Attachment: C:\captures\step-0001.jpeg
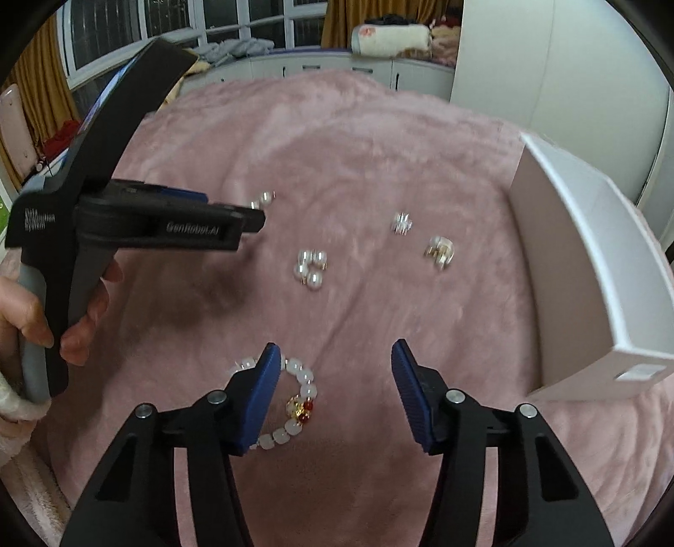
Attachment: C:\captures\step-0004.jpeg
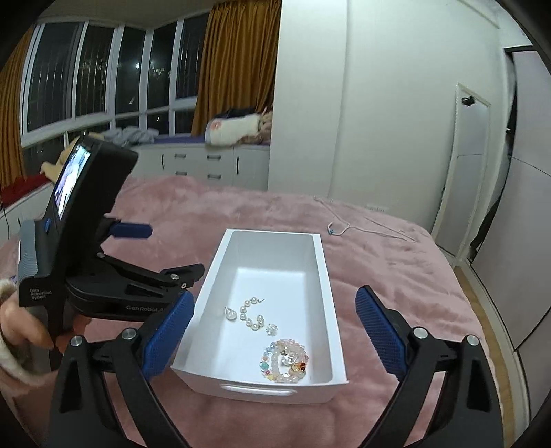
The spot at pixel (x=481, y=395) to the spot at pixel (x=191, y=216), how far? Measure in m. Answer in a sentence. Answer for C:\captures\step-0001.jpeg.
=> It comes to 0.209 m.
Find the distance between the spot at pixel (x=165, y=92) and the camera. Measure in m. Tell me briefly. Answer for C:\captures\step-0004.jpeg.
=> Looks like 2.004 m.
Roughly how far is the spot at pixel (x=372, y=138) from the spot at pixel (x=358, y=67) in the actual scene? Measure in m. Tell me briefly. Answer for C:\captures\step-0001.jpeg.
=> Estimated: 1.368 m.
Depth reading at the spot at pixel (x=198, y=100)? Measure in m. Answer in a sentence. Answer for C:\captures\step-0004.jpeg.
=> The depth is 1.847 m.
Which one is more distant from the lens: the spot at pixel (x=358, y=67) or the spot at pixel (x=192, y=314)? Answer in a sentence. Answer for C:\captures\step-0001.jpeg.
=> The spot at pixel (x=358, y=67) is further away.
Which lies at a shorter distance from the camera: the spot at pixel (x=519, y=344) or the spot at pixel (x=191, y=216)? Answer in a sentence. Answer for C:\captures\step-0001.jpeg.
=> The nearer one is the spot at pixel (x=191, y=216).
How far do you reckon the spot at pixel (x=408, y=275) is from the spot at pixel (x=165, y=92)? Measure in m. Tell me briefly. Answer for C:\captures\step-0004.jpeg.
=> Around 2.980 m.
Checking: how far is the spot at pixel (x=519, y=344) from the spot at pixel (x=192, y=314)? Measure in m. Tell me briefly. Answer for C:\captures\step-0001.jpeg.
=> Straight line: 0.261 m.
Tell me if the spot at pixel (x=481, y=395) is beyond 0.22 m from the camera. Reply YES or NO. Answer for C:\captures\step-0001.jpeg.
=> NO
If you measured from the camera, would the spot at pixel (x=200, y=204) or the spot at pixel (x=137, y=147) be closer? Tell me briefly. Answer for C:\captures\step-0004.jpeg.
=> Going with the spot at pixel (x=200, y=204).
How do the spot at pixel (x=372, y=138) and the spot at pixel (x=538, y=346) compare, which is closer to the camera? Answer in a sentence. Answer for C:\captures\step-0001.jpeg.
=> The spot at pixel (x=538, y=346) is closer.
